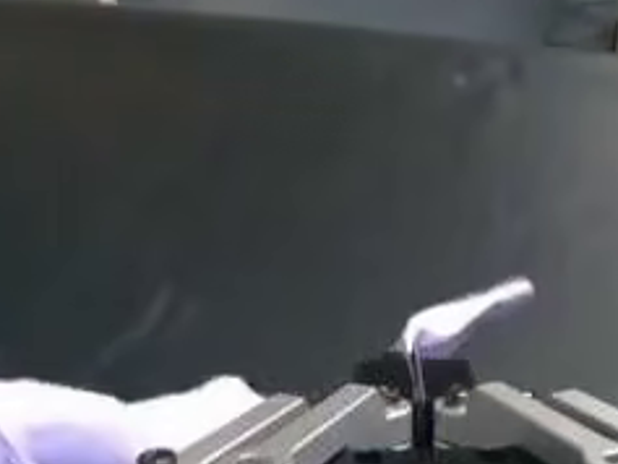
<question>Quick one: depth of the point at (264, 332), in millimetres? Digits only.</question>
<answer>370</answer>
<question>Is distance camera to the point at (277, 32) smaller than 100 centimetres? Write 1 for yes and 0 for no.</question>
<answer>1</answer>
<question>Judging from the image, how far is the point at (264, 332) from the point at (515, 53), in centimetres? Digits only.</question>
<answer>25.2</answer>
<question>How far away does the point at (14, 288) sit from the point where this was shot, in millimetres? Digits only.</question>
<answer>408</answer>
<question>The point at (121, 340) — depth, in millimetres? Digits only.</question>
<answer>375</answer>
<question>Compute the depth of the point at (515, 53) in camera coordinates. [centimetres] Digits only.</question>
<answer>51.2</answer>
